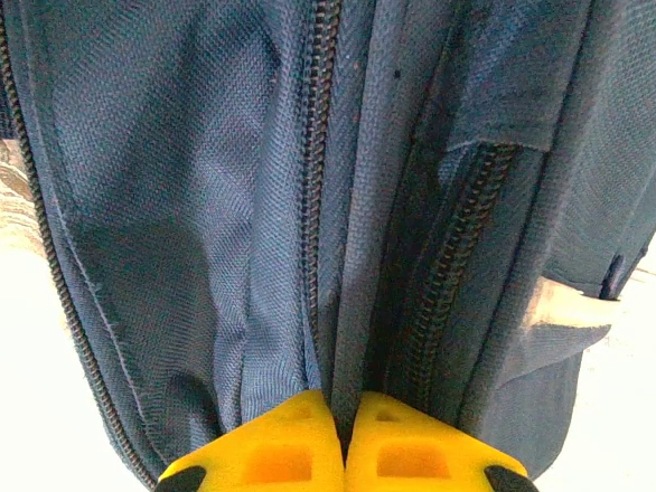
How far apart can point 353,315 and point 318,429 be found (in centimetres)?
2.0

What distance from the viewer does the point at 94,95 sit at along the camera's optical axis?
92 mm

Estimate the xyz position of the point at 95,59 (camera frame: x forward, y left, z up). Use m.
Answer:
(0.091, 0.048, 0.038)

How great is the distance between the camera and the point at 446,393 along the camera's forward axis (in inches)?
3.30

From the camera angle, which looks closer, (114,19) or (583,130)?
(583,130)

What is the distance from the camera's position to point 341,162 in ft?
0.24

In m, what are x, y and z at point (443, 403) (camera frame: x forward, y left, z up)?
(0.085, -0.023, -0.031)

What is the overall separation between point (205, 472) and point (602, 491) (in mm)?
731

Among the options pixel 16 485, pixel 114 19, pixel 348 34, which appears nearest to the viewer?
pixel 348 34

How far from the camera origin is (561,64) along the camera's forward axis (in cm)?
6.8

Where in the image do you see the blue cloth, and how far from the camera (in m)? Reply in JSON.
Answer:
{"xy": [354, 323], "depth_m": 0.078}

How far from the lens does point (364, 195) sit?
0.07 metres

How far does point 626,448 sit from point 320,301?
2.397 feet

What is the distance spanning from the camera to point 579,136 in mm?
67

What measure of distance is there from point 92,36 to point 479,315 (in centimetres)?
9.3

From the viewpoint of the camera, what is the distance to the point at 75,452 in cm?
16.6

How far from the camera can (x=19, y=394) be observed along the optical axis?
147 mm

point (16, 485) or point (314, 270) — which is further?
point (16, 485)
